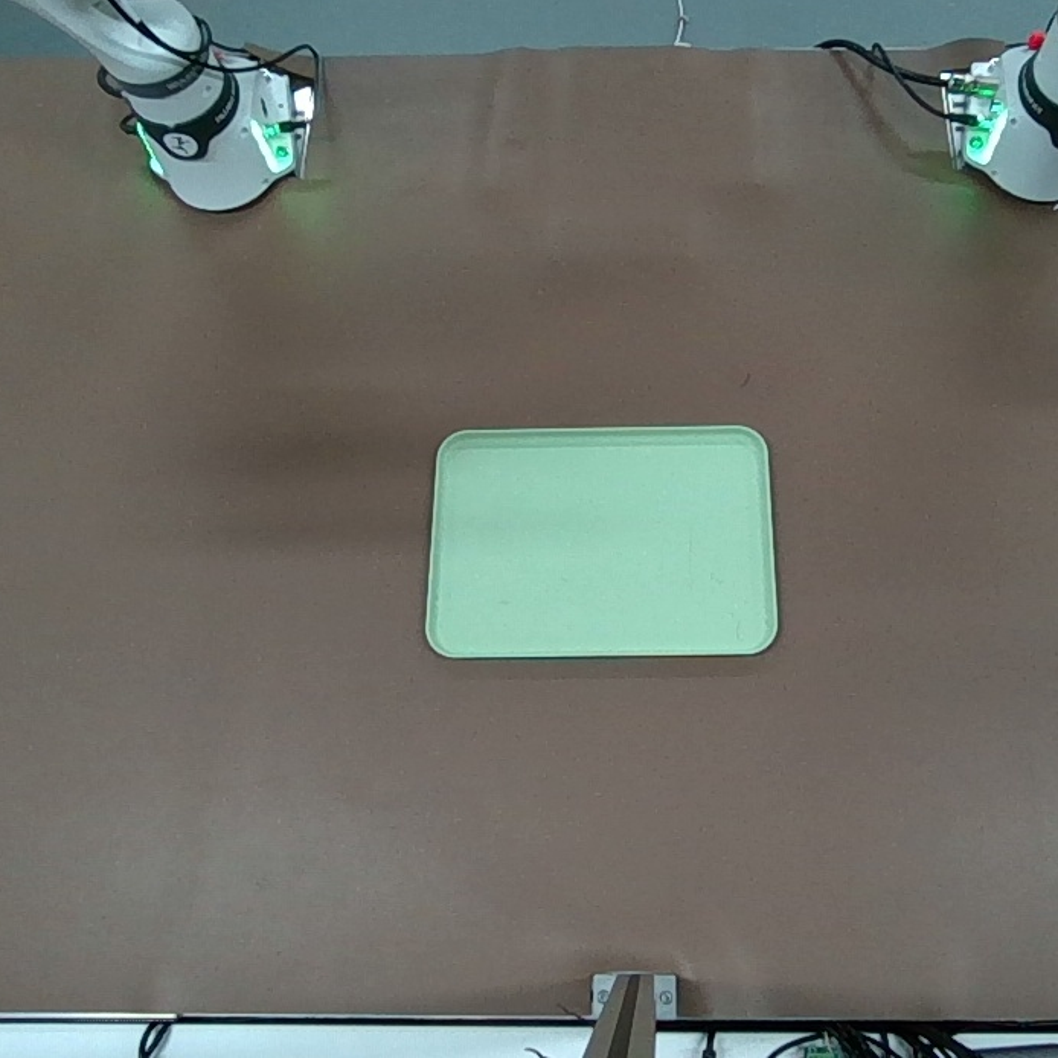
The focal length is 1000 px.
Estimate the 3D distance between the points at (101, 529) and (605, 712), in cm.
61.9
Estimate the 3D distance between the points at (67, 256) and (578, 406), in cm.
69.4
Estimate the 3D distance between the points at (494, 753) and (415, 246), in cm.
65.0
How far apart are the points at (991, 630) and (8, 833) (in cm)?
105.0
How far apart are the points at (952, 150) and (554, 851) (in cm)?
100.1
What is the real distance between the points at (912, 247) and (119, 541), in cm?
101.4
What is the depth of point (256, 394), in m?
1.210
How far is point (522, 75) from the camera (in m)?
1.363
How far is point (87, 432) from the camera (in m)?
1.194
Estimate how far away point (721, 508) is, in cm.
114.2
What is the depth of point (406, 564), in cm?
113.1
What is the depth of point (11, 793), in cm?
104.8
